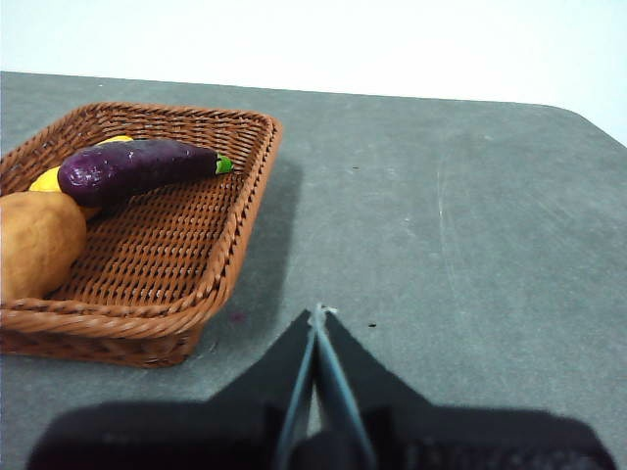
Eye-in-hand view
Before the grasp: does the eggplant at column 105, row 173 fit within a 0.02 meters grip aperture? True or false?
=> False.
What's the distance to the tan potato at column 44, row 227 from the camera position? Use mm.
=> 242 millimeters.
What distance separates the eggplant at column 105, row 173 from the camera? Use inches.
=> About 11.1 inches from the camera.
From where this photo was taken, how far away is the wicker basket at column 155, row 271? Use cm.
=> The depth is 28.9 centimeters.
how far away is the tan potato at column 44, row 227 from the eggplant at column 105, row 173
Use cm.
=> About 5.6 centimeters, straight-line.
